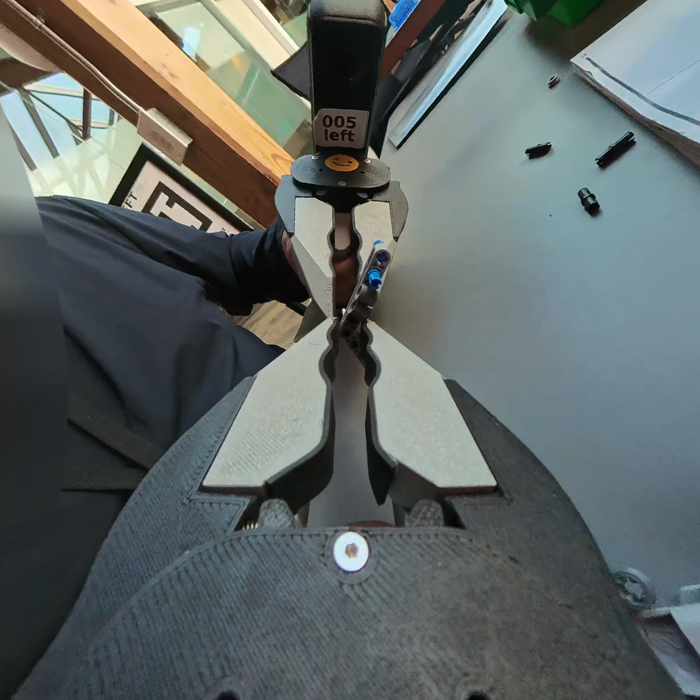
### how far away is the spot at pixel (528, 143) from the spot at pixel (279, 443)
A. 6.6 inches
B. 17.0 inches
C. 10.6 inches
C

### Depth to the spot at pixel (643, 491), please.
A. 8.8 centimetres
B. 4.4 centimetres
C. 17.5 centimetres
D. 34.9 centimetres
A

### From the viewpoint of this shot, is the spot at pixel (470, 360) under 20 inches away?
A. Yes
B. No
A

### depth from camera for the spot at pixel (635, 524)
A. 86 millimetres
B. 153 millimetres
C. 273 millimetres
A

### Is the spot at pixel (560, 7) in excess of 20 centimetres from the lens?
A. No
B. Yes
B

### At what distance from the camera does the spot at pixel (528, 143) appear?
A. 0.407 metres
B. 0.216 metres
B

